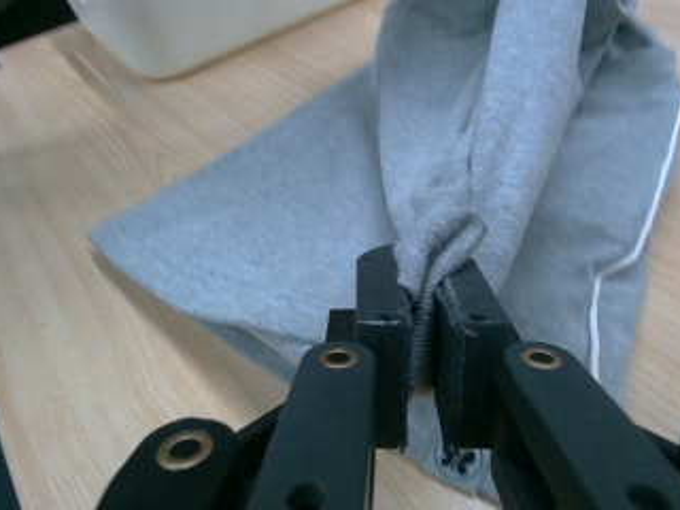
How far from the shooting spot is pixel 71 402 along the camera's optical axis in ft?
0.654

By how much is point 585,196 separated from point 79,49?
44.8 cm

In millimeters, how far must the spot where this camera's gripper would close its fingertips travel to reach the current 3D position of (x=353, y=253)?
114

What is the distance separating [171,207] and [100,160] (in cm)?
8.6

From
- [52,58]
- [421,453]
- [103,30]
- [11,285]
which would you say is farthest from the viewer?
[52,58]

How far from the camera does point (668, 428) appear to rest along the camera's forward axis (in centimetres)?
15.4

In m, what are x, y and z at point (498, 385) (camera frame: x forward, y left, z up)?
(0.068, -0.024, -0.020)

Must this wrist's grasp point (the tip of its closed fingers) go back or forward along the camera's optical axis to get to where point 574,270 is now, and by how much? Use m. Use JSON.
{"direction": "forward", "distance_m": 0.085}

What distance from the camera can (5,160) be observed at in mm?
330

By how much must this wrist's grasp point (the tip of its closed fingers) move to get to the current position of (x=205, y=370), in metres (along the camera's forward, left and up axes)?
(0.088, 0.073, -0.043)

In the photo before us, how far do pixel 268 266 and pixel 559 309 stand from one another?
0.438ft

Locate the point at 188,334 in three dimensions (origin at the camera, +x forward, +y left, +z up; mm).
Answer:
(213, 68, -36)

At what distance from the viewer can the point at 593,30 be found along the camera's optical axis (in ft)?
0.854

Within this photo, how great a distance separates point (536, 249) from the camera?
20.5 cm

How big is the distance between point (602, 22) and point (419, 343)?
0.264 meters

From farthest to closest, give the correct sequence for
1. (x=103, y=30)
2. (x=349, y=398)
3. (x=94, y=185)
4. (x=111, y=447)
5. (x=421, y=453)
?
(x=103, y=30) > (x=94, y=185) > (x=111, y=447) > (x=421, y=453) > (x=349, y=398)

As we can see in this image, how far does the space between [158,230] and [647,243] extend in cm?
24.3

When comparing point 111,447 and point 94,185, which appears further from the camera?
point 94,185

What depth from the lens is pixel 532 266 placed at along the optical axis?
0.656ft

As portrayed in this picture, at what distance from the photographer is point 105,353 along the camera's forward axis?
8.38 inches

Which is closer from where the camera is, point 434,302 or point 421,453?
point 434,302

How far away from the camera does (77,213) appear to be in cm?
28.1

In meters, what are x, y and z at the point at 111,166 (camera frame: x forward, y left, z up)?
(0.307, 0.147, 0.057)

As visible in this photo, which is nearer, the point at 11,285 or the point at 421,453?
the point at 421,453

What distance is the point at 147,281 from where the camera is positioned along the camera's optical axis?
22.8cm

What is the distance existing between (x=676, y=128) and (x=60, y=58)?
0.485 m

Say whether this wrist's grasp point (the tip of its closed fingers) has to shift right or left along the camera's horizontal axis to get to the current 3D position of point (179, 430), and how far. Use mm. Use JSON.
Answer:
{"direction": "left", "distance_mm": 36}
